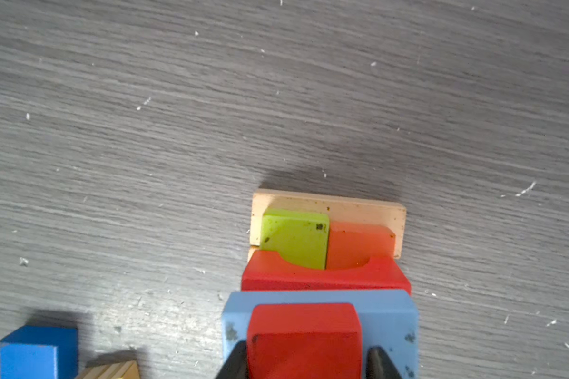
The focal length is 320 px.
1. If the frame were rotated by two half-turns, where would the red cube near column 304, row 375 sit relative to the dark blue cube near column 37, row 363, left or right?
right
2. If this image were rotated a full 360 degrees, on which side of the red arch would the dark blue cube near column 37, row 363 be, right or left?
left
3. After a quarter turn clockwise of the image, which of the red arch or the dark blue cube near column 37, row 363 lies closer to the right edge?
the red arch
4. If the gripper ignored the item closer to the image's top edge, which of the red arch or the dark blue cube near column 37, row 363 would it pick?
the dark blue cube
